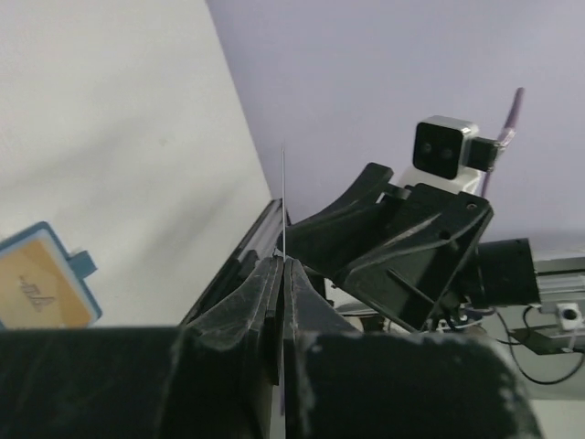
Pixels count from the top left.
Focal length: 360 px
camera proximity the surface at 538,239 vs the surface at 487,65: surface at 487,65
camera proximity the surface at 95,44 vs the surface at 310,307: surface at 310,307
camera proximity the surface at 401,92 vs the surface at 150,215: surface at 150,215
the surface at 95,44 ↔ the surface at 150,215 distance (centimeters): 19.5
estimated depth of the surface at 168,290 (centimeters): 43.8
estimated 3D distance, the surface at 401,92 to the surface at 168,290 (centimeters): 53.5
